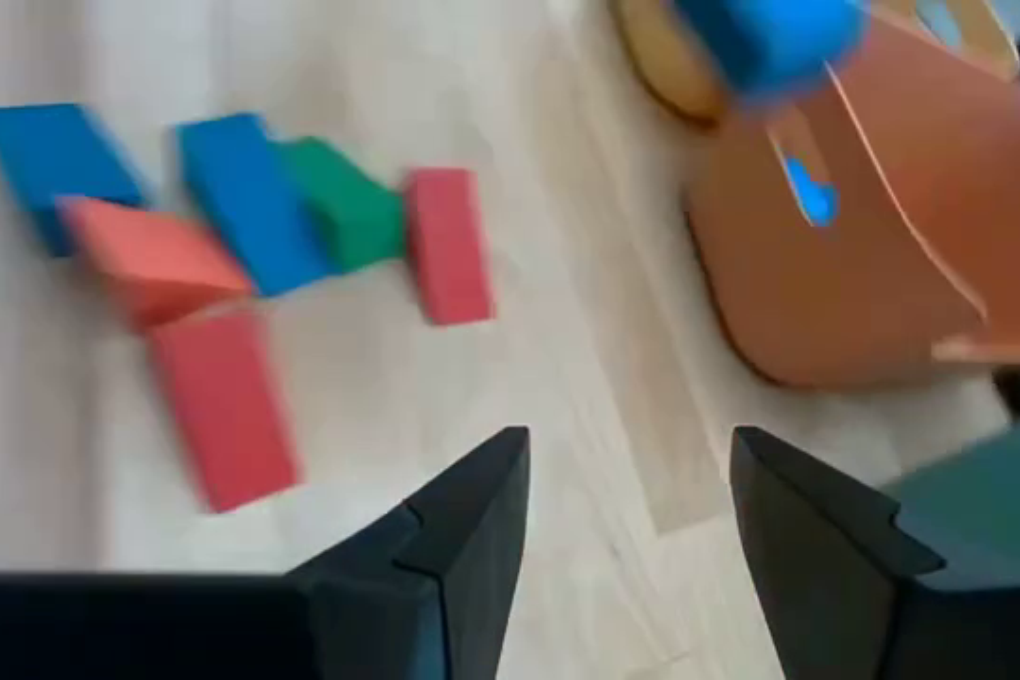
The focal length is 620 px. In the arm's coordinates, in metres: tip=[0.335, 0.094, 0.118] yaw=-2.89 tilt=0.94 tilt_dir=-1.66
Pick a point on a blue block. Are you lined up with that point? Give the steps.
Blue block: at (50, 142)
Where the gripper would land if lowered vertically: (448, 563)
Error right in the picture ≈ -0.150 m
Error up in the picture ≈ 0.116 m
Picture right, in the arm's axes = (cos(yaw), sin(yaw)) = (cos(-2.89), sin(-2.89)) = (-0.969, -0.249)
Picture up, in the arm's axes = (-sin(yaw), cos(yaw)) = (0.249, -0.969)
Move = error right × picture right + error up × picture up = -0.150 × (-0.969, -0.249) + 0.116 × (0.249, -0.969) = (0.174, -0.075) m
New position = tip + move = (0.335, 0.094) + (0.174, -0.075) = (0.509, 0.019) m
Length of the move = √(0.174² + (-0.075)²) = 0.189 m
Lined up (within 0.02 m)? 0.189 ≥ 0.02, so no
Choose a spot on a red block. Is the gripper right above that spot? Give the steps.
Red block: at (210, 348)
Where the gripper would land if lowered vertically: (448, 563)
Error right in the picture ≈ -0.086 m
Error up in the picture ≈ 0.052 m
Picture right, in the arm's axes = (cos(yaw), sin(yaw)) = (cos(-2.89), sin(-2.89)) = (-0.969, -0.249)
Picture up, in the arm's axes = (-sin(yaw), cos(yaw)) = (0.249, -0.969)
Move = error right × picture right + error up × picture up = -0.086 × (-0.969, -0.249) + 0.052 × (0.249, -0.969) = (0.096, -0.029) m
New position = tip + move = (0.335, 0.094) + (0.096, -0.029) = (0.431, 0.065) m
Length of the move = √(0.096² + (-0.029)²) = 0.100 m
Lined up (within 0.02 m)? 0.100 ≥ 0.02, so no
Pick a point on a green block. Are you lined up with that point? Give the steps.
Green block: at (356, 206)
Where the gripper would land if lowered vertically: (448, 563)
Error right in the picture ≈ -0.054 m
Error up in the picture ≈ 0.121 m
Picture right, in the arm's axes = (cos(yaw), sin(yaw)) = (cos(-2.89), sin(-2.89)) = (-0.969, -0.249)
Picture up, in the arm's axes = (-sin(yaw), cos(yaw)) = (0.249, -0.969)
Move = error right × picture right + error up × picture up = -0.054 × (-0.969, -0.249) + 0.121 × (0.249, -0.969) = (0.082, -0.104) m
New position = tip + move = (0.335, 0.094) + (0.082, -0.104) = (0.417, -0.010) m
Length of the move = √(0.082² + (-0.104)²) = 0.132 m
Lined up (within 0.02 m)? 0.132 ≥ 0.02, so no
